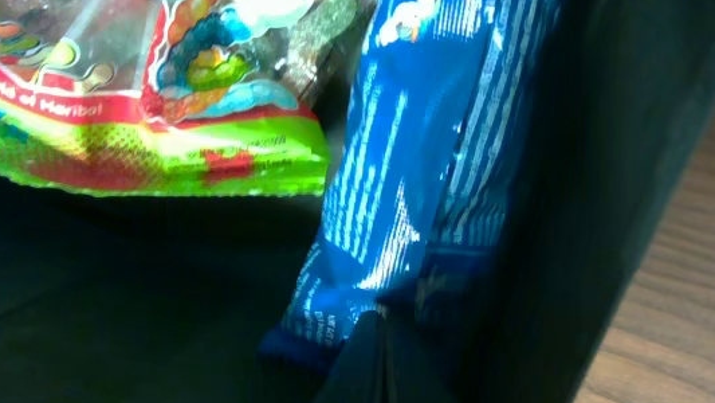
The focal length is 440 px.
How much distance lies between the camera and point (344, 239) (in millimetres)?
99

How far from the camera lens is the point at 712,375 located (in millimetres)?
129

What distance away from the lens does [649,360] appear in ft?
0.434

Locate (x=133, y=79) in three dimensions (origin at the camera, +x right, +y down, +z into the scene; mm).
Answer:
(-59, -32, 116)

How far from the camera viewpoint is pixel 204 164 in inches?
4.57

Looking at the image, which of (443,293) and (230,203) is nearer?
(443,293)

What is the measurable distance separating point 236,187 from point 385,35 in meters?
0.053

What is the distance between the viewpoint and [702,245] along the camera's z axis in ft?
0.400

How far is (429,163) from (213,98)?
63 millimetres

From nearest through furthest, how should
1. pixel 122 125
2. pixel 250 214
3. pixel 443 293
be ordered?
pixel 443 293 → pixel 122 125 → pixel 250 214

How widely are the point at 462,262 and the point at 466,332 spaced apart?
1.9cm

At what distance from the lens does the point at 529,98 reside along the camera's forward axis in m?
0.090

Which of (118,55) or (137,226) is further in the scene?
(137,226)

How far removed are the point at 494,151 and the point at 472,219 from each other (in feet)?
0.051

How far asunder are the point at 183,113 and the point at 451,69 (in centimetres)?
7.1

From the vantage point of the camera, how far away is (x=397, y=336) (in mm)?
82

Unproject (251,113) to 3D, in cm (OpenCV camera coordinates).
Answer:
(-2.8, -2.3, 11.4)

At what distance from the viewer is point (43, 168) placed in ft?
0.408

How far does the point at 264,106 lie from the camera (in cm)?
11.6

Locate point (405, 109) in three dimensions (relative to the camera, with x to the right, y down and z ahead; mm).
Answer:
(10, -19, 87)

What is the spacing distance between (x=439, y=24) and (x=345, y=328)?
70 millimetres

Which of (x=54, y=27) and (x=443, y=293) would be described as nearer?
(x=443, y=293)

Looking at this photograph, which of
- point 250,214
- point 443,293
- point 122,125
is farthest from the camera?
point 250,214
